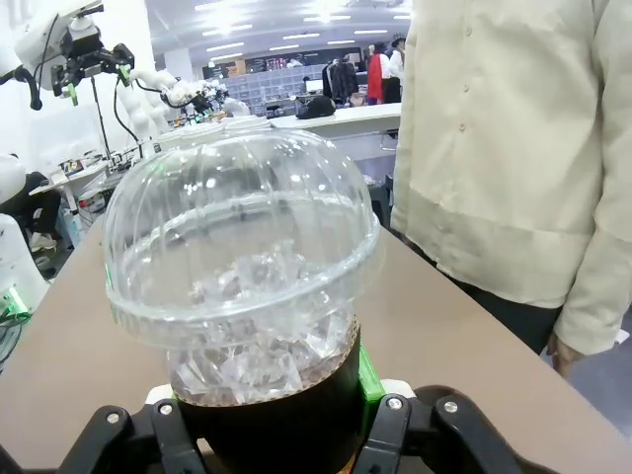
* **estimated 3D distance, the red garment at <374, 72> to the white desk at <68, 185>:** 5052 millimeters
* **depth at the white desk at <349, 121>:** 1916 millimeters
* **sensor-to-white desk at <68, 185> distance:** 2046 millimeters
